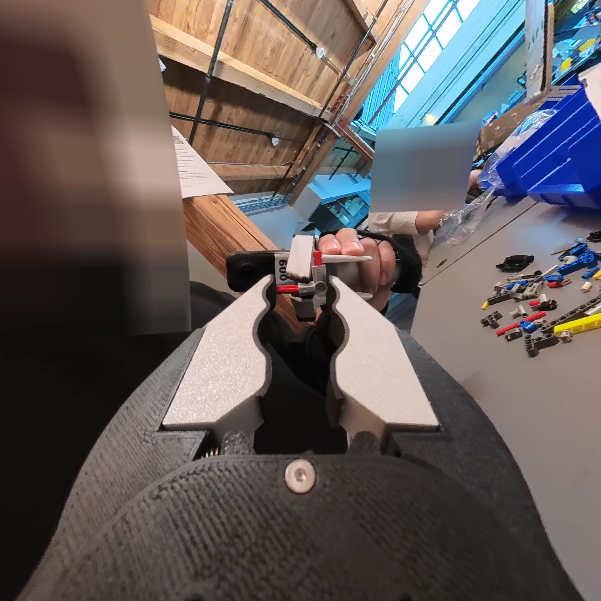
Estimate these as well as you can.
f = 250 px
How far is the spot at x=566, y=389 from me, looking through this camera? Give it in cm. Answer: around 19 centimeters
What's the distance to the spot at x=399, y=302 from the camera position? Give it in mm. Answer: around 3676 millimeters
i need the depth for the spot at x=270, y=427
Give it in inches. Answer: around 9 inches
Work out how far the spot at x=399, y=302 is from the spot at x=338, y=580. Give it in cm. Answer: around 391 centimeters
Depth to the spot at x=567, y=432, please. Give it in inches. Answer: around 6 inches
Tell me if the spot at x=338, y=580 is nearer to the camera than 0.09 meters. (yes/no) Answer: yes
